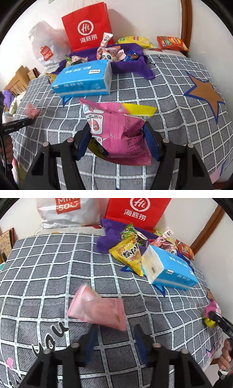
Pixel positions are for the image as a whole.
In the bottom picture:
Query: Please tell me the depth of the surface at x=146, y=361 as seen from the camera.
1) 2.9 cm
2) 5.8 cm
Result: 2
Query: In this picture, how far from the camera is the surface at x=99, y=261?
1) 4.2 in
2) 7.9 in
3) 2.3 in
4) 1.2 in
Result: 2
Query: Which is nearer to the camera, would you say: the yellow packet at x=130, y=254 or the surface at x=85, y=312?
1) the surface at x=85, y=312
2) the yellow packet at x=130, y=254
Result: 1
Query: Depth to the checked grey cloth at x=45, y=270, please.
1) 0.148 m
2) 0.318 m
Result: 1
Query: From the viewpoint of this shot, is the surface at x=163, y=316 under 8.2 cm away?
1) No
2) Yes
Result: 1
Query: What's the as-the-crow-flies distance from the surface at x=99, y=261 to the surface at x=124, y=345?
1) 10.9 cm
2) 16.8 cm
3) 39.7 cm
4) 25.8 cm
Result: 2
